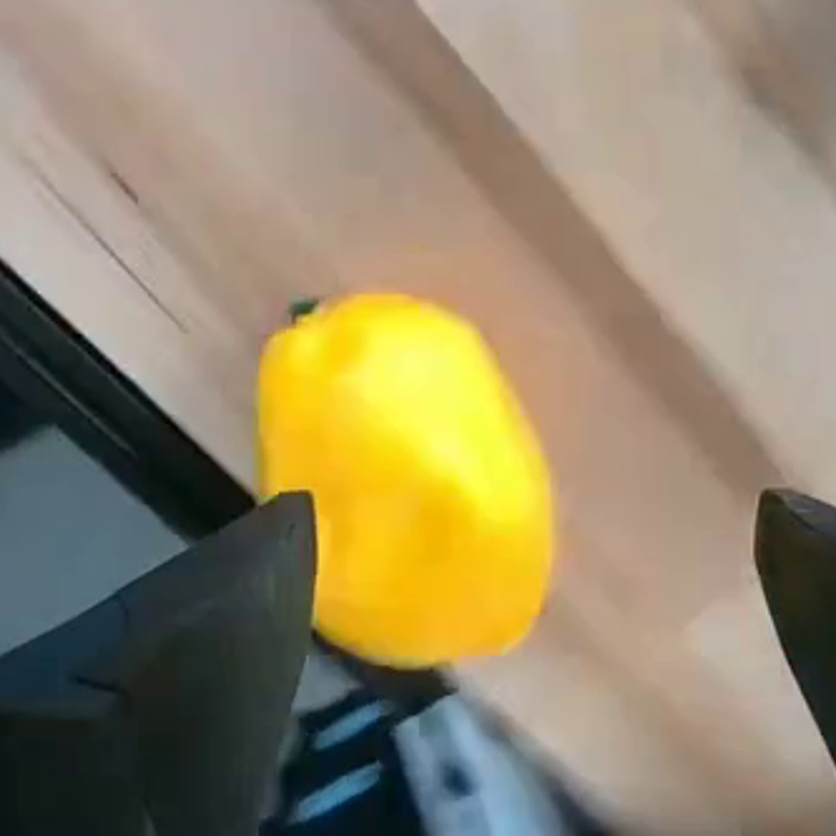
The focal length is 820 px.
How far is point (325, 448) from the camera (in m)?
0.130
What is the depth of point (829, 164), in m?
0.142
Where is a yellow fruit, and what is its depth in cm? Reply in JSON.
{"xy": [407, 480], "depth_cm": 12.8}
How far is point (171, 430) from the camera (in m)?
0.177
